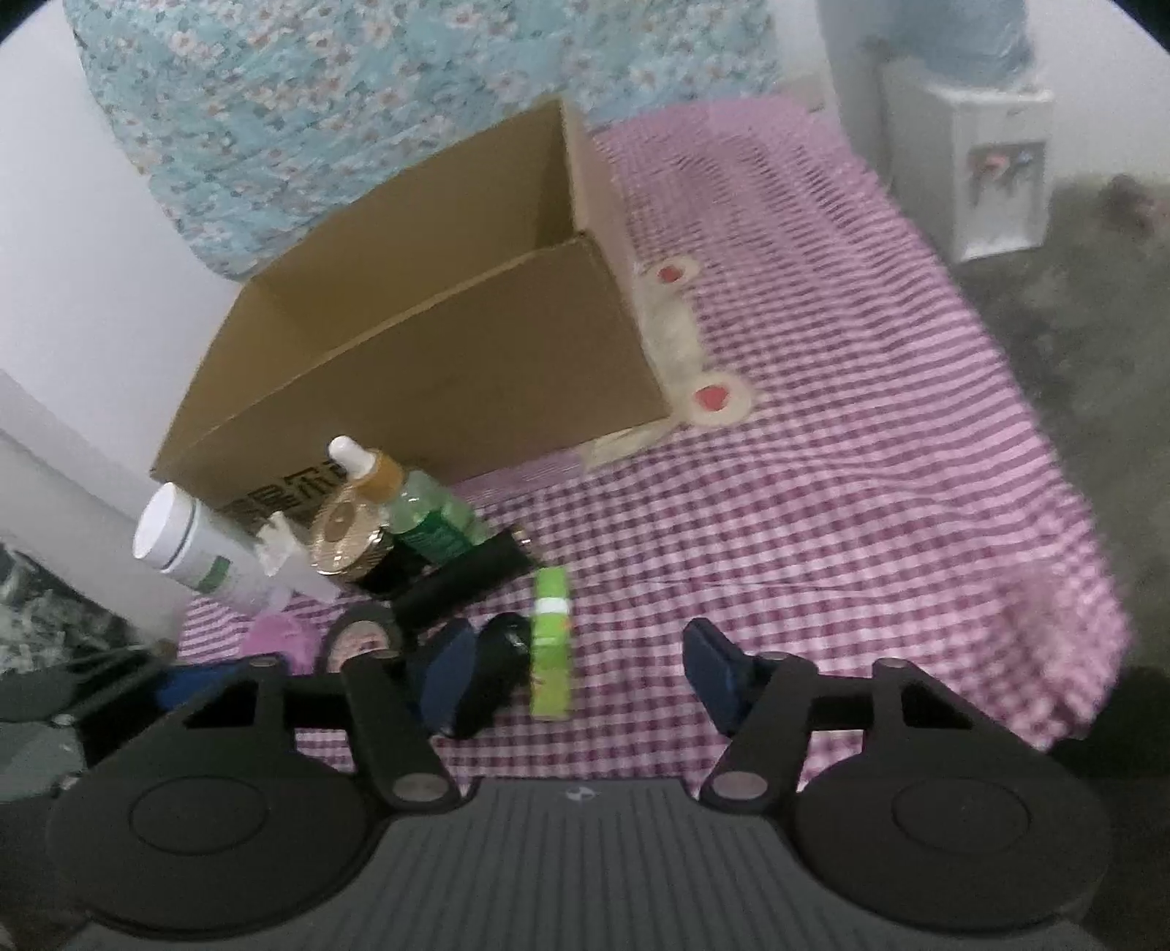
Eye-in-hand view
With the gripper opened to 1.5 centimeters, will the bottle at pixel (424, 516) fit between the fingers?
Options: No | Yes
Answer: No
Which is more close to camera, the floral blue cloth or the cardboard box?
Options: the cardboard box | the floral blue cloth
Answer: the cardboard box
